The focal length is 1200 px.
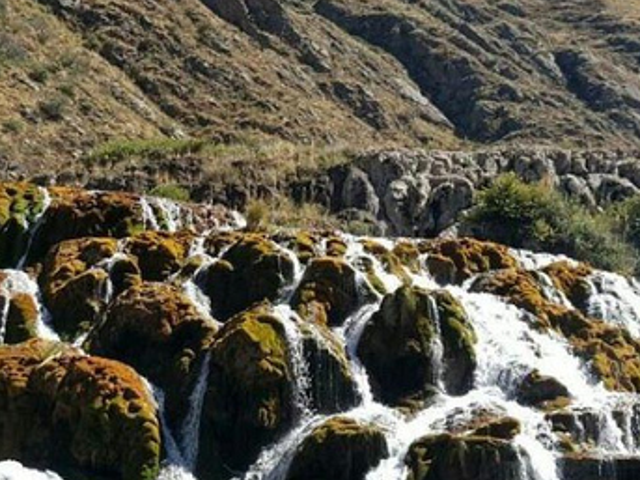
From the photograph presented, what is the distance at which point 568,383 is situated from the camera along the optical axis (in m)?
44.4

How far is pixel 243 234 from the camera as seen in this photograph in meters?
53.8

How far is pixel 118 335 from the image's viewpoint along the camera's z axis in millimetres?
44426

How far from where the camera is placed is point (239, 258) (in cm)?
5014

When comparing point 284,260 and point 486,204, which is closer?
point 284,260

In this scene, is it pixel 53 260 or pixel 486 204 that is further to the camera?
pixel 486 204

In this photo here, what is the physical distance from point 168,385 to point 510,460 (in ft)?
44.5

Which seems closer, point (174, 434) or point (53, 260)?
point (174, 434)

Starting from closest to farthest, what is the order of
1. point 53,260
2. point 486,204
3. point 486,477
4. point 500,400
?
1. point 486,477
2. point 500,400
3. point 53,260
4. point 486,204

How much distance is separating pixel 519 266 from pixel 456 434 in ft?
69.4

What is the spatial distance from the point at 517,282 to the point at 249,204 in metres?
27.7

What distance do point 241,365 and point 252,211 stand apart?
29.8 metres

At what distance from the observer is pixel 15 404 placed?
129 feet

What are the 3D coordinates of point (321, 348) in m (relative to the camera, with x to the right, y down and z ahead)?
(0.07, 3.85, 42.48)

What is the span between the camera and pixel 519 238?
76.1 meters

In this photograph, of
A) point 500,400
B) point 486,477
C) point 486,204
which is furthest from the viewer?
point 486,204

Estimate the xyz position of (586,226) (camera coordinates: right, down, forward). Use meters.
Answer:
(17.25, -0.83, 77.29)

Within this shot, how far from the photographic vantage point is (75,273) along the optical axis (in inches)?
1946

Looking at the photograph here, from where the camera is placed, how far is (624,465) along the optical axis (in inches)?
1383

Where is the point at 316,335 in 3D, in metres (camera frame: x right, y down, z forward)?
(-0.13, 3.39, 42.57)

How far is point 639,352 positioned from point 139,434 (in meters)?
20.9

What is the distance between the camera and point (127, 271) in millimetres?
50011

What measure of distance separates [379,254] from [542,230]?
23.6 meters
